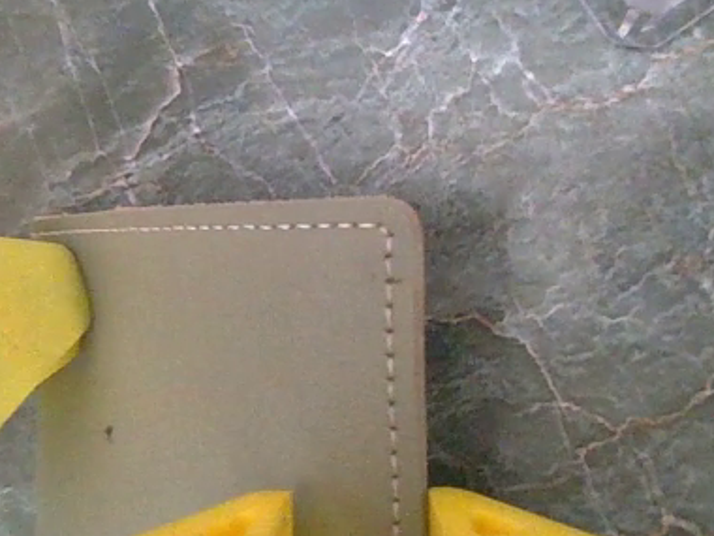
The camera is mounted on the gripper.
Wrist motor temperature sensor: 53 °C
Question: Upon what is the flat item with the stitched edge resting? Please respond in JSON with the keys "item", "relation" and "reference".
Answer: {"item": "flat stitched item", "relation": "on", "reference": "grey marble-patterned surface"}

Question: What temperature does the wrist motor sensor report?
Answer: The wrist motor sensor reports a temperature of 53 °C.

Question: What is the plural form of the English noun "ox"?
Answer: The plural form of "ox" is "oxen".

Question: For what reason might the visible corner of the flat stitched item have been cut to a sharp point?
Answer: The visible corner is rounded, not sharp.

Question: Estimate, in the real 3D scene, the distance from the tabletop seen at (688,365) to the spot at pixel (684,243).
Answer: approximately 16 mm

Question: What is the distance between the camera and the spot at pixel (106,448)?
Answer: approximately 125 mm

Question: Give me the range from the camera to the tabletop seen at (688,365).
Answer: approximately 95 mm

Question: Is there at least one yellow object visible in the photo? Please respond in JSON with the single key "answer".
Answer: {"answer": "yes"}

